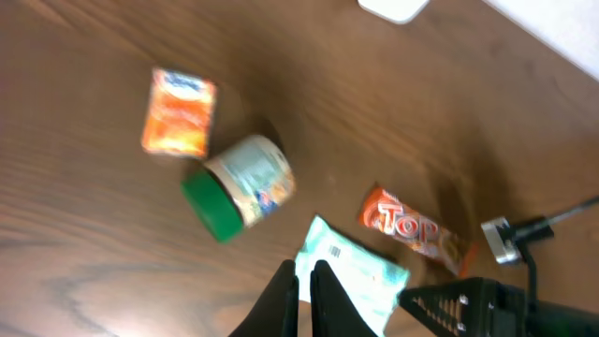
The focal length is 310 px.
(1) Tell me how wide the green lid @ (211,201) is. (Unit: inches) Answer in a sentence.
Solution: A gripper closing on the green lid @ (211,201) needs an opening of about 1.1 in.
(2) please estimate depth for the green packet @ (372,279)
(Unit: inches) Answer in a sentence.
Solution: The green packet @ (372,279) sits 13.0 in from the camera.
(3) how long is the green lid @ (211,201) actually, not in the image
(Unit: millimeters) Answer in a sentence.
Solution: Measured end to end, the green lid @ (211,201) is approximately 60 mm.
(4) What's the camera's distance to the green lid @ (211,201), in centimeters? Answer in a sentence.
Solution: Looking through the camera, the green lid @ (211,201) is about 24.1 cm away.
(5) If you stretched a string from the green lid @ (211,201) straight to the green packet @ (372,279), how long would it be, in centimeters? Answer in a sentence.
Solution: In the real scene, the green lid @ (211,201) and the green packet @ (372,279) are separated by 19.8 cm, point to point.
